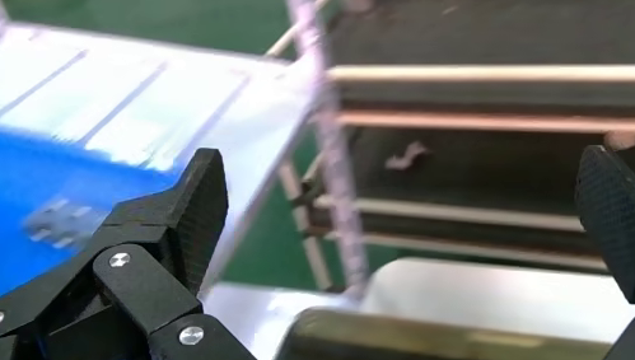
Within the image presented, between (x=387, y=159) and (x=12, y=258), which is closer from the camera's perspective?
(x=12, y=258)

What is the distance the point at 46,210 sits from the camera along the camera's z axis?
0.505m

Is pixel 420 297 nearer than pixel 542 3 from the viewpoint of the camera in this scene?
Yes

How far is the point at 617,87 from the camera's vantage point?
1.033 m

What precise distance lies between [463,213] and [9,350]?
1364 millimetres

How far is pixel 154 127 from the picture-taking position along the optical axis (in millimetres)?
607

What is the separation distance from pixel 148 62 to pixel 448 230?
37.46 inches

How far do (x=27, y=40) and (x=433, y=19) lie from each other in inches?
38.18

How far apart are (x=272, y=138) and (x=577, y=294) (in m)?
0.461

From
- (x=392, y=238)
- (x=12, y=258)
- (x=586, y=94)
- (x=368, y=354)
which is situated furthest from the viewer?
(x=392, y=238)

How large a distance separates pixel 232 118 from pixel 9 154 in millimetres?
211

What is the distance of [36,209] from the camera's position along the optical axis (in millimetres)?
523

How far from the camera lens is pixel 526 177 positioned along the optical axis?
1.450 meters

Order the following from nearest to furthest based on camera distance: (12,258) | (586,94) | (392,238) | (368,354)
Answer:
(12,258) → (368,354) → (586,94) → (392,238)

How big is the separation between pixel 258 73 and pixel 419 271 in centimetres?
35.3

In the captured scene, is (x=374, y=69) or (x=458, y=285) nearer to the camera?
(x=458, y=285)

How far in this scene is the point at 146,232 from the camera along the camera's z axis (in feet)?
0.397

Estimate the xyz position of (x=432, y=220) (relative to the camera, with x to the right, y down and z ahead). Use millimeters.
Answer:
(304, 106, 1447)

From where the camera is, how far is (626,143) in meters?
1.433

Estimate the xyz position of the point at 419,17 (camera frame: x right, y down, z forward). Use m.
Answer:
(0.271, -0.432, 1.422)

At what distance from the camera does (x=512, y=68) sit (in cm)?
110.9

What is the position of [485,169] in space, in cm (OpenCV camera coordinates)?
(46.4, -2.8, 149.2)

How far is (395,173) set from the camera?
1.525m
